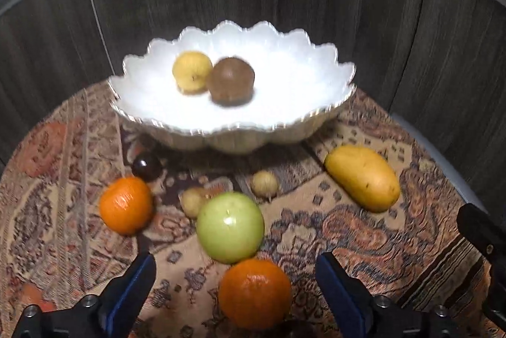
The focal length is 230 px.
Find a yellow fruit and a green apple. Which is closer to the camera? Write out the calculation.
Yellow fruit: pixel (363, 173), depth ≈ 16.9 cm
Green apple: pixel (230, 224), depth ≈ 14.4 cm
Comparison: 14.4 < 16.9
Closer: green apple
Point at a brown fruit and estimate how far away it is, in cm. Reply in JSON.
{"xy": [230, 82], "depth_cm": 24.0}
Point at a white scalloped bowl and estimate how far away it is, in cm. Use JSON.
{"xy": [300, 82], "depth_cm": 27.8}
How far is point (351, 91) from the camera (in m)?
0.18
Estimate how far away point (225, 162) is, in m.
0.22
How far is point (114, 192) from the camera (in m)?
0.16
